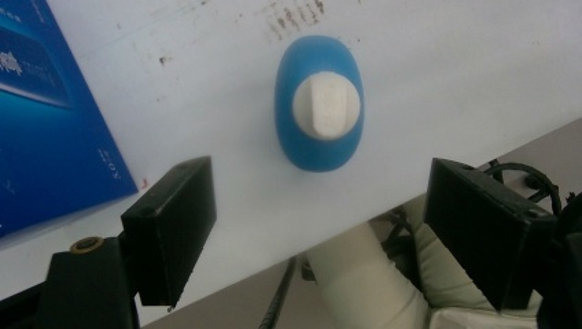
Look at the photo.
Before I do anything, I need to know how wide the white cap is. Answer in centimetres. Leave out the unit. 3.2
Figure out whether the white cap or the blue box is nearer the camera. white cap
